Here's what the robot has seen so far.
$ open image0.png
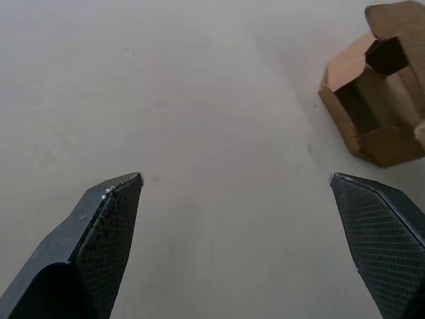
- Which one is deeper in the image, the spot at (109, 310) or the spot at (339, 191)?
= spot at (339, 191)
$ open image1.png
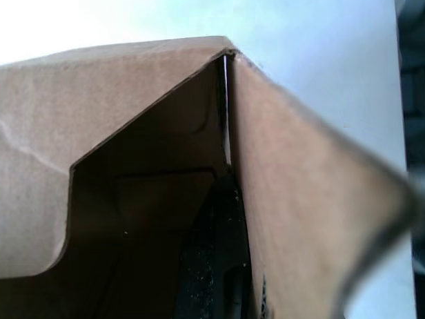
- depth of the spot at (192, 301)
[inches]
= 2.1
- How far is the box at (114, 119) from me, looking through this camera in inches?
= 1.8
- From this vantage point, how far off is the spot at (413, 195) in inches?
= 1.1
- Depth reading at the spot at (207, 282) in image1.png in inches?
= 2.2
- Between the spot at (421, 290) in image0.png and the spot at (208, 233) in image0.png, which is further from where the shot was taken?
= spot at (208, 233) in image0.png
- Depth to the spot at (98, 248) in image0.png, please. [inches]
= 2.5
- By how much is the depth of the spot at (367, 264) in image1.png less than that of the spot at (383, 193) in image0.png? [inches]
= 1.8
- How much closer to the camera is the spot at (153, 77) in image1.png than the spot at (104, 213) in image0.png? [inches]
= 0.8
